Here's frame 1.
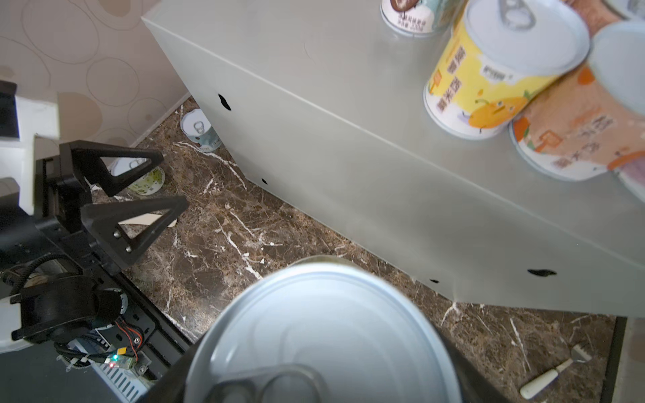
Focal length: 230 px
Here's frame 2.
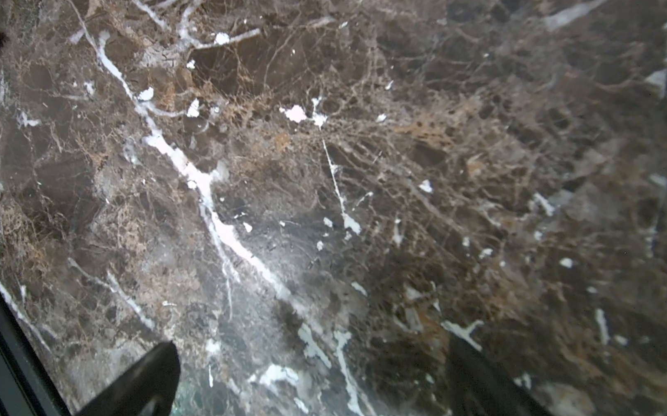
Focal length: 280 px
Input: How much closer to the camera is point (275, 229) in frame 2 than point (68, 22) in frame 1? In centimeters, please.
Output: 29.0
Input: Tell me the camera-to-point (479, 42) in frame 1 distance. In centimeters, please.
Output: 13.6
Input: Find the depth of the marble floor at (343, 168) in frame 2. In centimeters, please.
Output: 12.5
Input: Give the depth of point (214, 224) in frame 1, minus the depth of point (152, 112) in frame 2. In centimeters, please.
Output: 36.0
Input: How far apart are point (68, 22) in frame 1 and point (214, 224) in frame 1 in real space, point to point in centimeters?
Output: 44.0
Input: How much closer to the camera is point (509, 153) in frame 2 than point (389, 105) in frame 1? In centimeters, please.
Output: 8.5
